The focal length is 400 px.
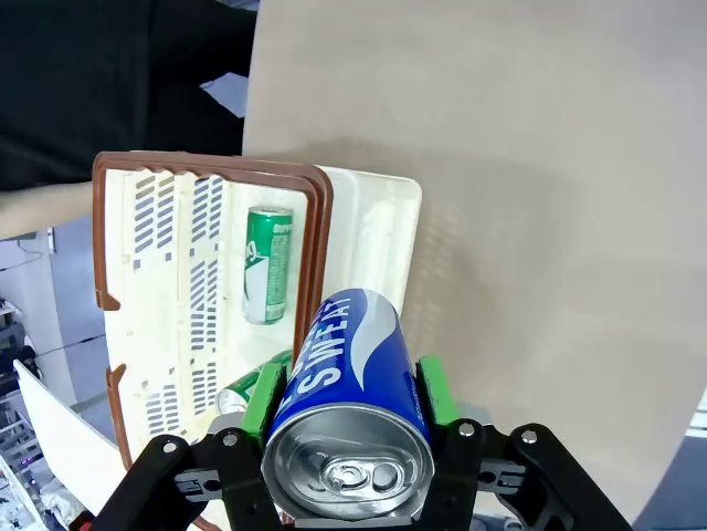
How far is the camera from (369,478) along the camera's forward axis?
0.102 metres

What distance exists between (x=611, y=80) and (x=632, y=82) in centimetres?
2.3

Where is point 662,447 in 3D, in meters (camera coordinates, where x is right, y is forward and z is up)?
(0.356, 0.328, -0.201)

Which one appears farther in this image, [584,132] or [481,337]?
[481,337]

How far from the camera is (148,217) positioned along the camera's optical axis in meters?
0.379

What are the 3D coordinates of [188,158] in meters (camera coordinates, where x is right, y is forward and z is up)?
(-0.113, 0.255, 0.079)

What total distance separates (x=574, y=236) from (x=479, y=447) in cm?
31.9

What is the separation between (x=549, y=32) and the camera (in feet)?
1.014

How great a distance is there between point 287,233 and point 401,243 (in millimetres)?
133

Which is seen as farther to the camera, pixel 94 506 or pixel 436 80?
pixel 94 506

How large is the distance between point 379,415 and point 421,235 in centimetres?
32.3

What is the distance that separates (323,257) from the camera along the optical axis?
9.16 inches

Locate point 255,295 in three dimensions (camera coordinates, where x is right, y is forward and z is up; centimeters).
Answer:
(-11.2, 45.5, -2.7)

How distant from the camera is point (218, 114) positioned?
29.24 inches

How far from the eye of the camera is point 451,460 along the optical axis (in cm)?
8.8

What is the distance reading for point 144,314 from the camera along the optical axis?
0.400m

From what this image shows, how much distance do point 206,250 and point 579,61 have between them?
1.537ft

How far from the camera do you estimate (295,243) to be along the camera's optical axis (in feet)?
1.539

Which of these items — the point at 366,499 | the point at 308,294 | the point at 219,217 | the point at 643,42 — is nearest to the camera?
the point at 366,499

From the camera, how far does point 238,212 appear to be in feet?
1.641

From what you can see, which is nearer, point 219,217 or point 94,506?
point 219,217

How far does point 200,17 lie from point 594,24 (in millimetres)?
679

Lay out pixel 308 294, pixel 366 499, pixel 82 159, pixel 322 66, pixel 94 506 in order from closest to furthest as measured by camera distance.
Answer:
pixel 366 499, pixel 308 294, pixel 322 66, pixel 82 159, pixel 94 506
